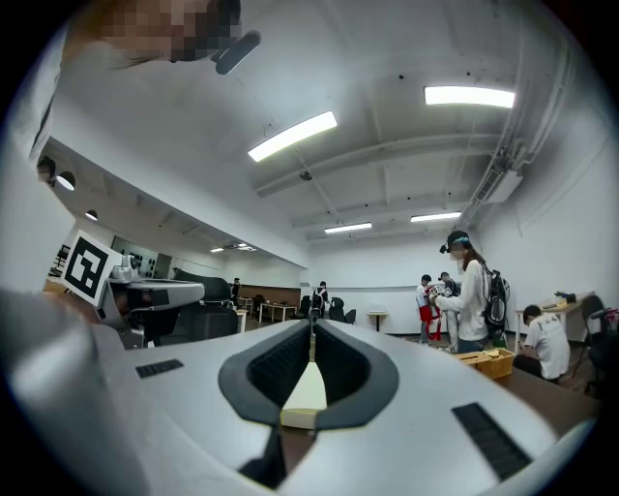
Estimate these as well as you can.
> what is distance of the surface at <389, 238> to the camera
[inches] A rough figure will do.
About 163 inches.
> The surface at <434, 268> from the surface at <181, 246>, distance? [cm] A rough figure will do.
I get 887 centimetres.
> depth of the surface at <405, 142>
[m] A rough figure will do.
I'd estimate 1.74 metres.
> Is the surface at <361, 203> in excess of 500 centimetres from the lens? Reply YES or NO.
NO.
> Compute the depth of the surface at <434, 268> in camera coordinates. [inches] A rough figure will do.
Estimated at 130 inches.
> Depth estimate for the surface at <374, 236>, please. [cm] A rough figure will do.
Around 432 centimetres.
